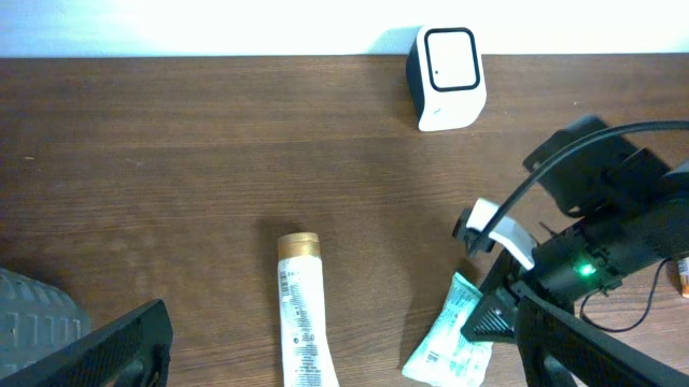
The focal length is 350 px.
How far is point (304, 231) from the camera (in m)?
0.435
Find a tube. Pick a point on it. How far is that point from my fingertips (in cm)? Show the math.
Where the fingertips would meet: at (343, 317), depth ≈ 9.5 cm
Tube: at (307, 360), depth ≈ 34.8 cm
Ahead = object depth - fingertip depth = 34.8 - 9.5 = 25.3 cm
Right of the fingertips ≈ -3.8 cm
Down from the fingertips ≈ 13.3 cm
Distance = √(ahead² + right² + down²) = √(25.3² + (-3.8)² + 13.3²) = 28.8 cm
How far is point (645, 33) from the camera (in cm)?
57.7
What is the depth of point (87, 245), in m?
0.396
